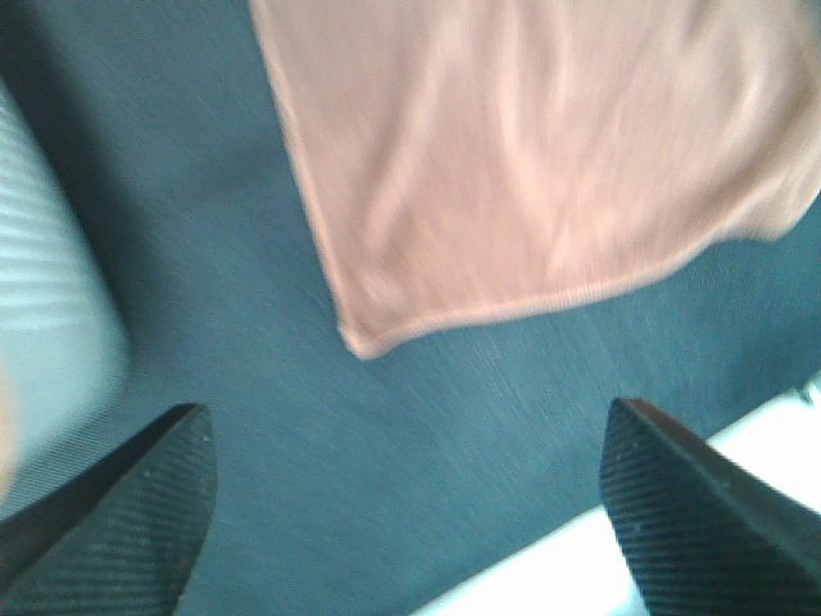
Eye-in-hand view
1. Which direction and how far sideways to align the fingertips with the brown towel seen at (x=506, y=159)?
6.7 cm right.
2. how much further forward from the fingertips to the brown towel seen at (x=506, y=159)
30.5 cm.
